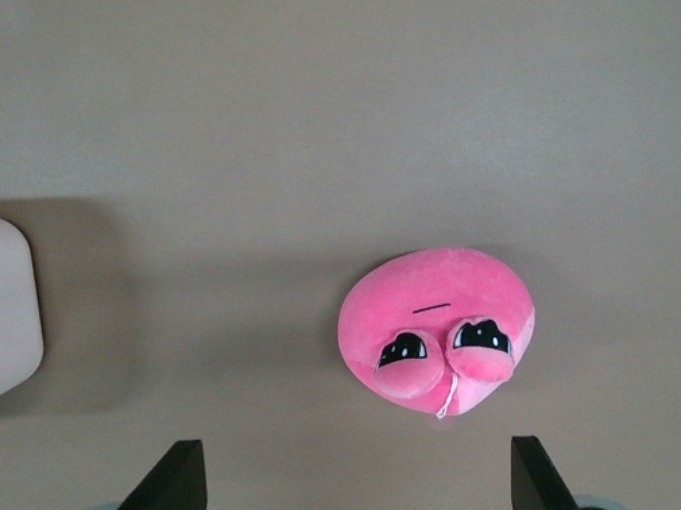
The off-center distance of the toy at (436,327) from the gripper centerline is 0.05 meters right.
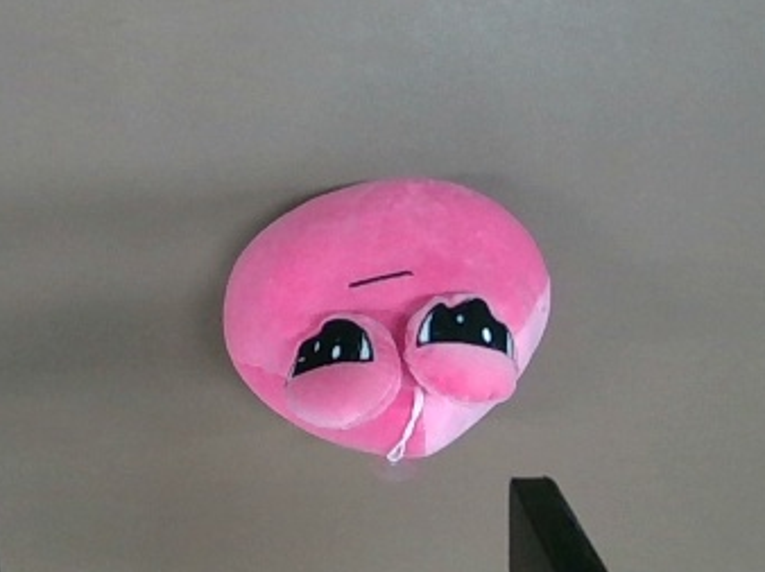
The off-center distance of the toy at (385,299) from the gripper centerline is 0.05 meters right.
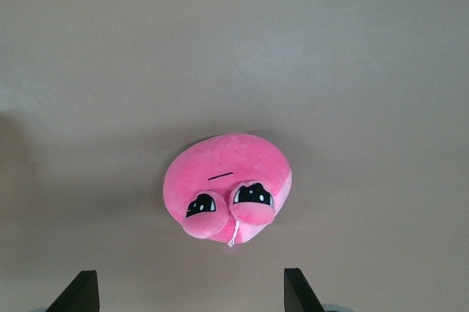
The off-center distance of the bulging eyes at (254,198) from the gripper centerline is 0.06 meters right.
